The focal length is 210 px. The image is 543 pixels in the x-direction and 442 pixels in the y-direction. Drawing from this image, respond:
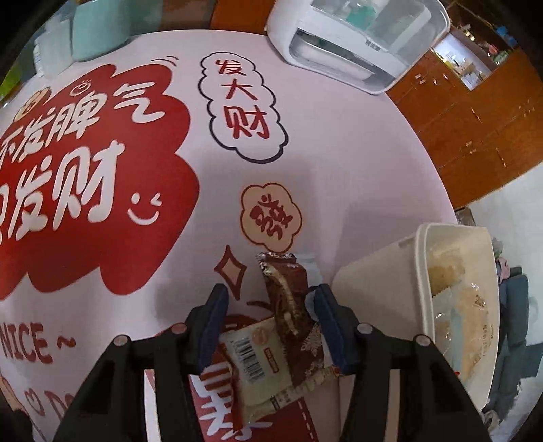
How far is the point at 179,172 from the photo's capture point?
0.140m

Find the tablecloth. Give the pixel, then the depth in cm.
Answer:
[356,163], 21.5 cm

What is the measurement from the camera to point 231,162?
15.8 centimetres

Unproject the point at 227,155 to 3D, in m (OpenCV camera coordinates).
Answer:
(-0.037, -0.064, 0.159)

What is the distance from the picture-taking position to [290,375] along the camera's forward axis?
0.106 meters

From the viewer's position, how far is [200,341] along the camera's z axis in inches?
2.81

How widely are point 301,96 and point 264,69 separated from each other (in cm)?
7.1

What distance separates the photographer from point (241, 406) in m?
0.090

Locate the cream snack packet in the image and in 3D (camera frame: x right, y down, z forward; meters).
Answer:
(256,364), at (-0.009, 0.074, 0.101)

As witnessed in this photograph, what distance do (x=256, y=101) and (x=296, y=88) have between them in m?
0.080

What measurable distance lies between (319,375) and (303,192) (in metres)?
0.143

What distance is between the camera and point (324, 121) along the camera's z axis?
0.726 ft

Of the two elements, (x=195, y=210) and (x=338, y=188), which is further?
(x=338, y=188)

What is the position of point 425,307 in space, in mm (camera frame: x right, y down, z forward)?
(68, 33, 69)

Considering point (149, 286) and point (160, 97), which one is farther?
point (160, 97)

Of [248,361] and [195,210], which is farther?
[195,210]

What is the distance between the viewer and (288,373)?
0.106 meters

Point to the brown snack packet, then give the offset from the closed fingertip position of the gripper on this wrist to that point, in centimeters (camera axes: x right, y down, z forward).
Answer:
[288, 299], offset (0.8, -0.1, -2.1)

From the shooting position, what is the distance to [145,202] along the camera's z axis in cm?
12.5

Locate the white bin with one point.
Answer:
[421,272]

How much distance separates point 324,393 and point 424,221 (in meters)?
0.257
